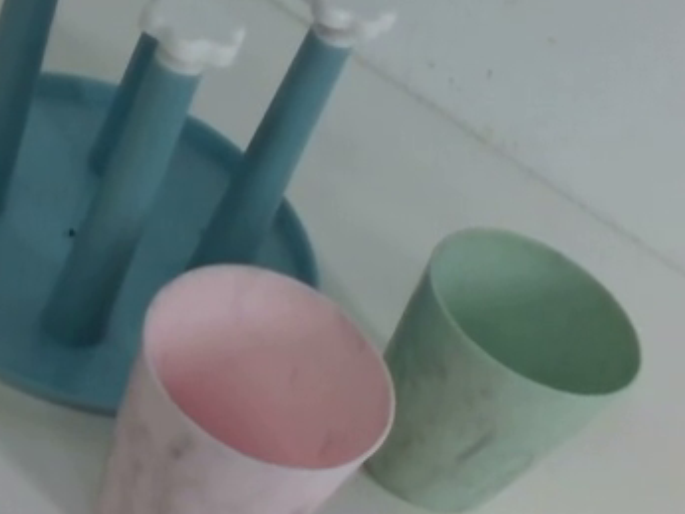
Give me a length estimate for the pale mint-green tapered plastic cup located at <505, 370>.
Answer:
about 4.1 inches
With the gripper opened to 5 inches, will the pale mint-green tapered plastic cup located at <505, 370> fit between the fingers? Yes or no?
Answer:
yes
